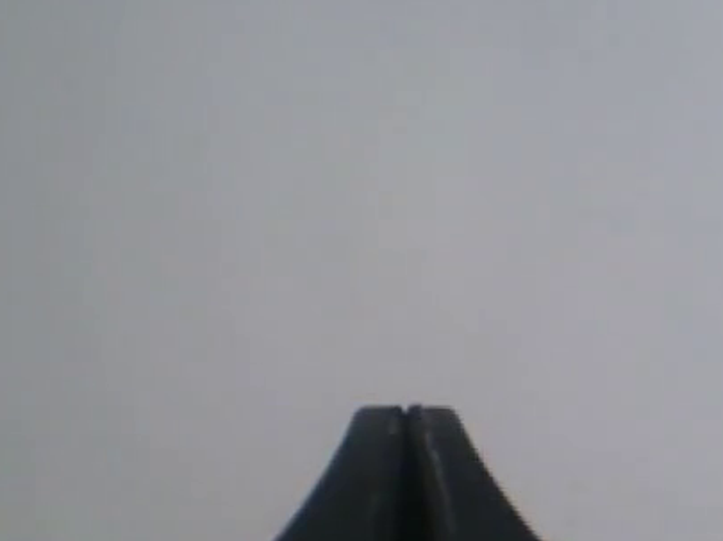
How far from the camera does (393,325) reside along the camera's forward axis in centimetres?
61.5

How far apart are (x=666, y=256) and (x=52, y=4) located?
0.440 meters

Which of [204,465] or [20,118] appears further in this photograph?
[204,465]

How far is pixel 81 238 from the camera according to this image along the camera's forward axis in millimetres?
614

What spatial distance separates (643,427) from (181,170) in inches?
14.51

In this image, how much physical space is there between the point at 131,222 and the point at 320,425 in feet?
0.638

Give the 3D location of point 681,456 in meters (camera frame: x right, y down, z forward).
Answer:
(0.227, 0.132, 0.623)

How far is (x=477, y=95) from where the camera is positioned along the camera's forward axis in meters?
0.575

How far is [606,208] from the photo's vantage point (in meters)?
0.586

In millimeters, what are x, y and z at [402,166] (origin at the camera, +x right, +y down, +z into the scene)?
(28, -70, 589)

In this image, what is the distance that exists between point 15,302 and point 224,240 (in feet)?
0.503

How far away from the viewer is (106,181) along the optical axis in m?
0.604

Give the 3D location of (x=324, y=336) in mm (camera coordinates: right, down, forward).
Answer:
(-26, 46, 620)

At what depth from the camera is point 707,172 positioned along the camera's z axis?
576mm

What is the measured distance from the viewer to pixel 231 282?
0.615m

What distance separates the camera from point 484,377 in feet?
2.031

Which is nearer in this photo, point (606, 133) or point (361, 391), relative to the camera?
point (606, 133)

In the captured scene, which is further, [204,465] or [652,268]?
[204,465]

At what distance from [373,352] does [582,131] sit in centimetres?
20.9

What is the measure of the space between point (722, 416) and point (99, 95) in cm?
48.1

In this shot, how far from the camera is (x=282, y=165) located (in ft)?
1.948
